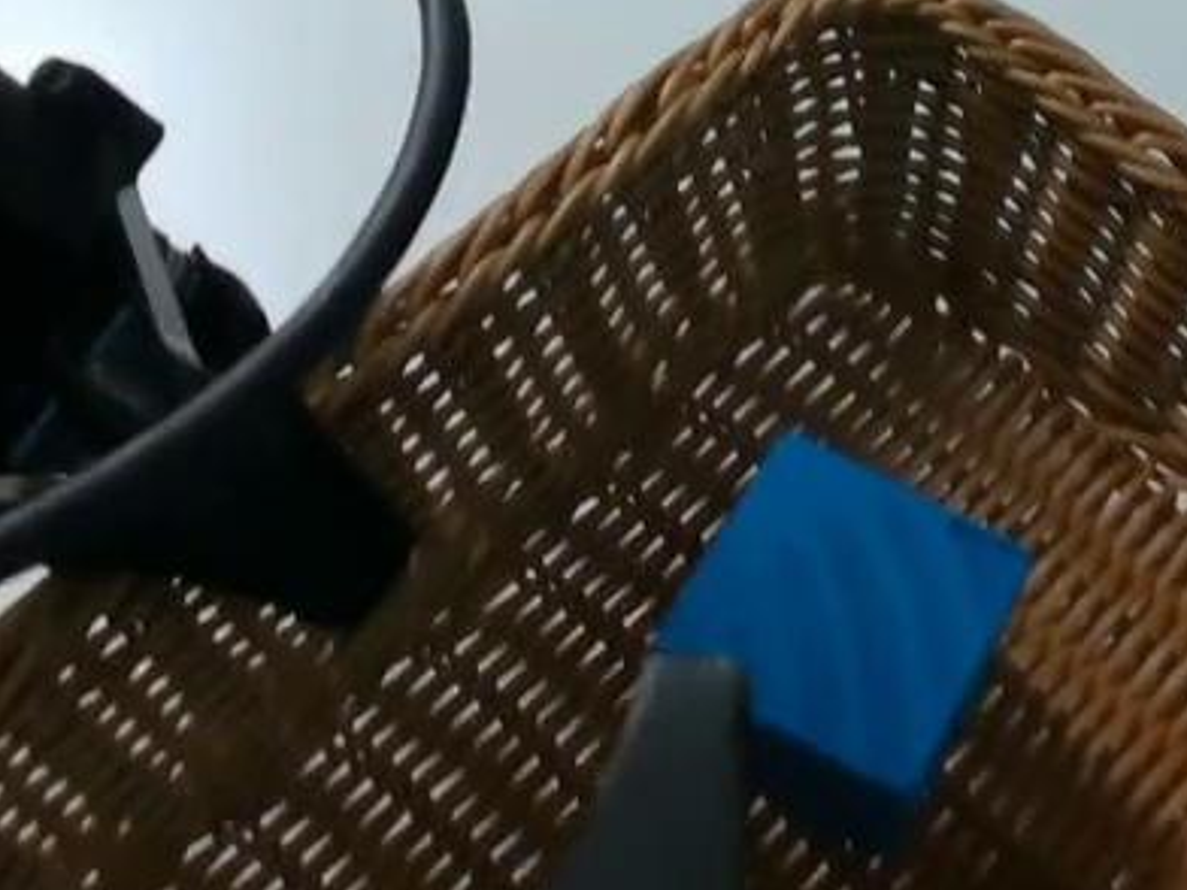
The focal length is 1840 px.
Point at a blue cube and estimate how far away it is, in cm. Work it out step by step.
Pixel: (858, 600)
Opposite edges: (694, 575), (965, 711)
Span in pixels = √((965 - 694)² + (711 - 575)²) = 303 px
Physical span ≈ 4.9 cm
Depth = focal length × physical span / span in pixels = 1840 × 4.9 / 303 = 29.8 cm
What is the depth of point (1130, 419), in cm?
44.2
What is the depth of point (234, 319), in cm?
28.8
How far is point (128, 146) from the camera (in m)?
0.28
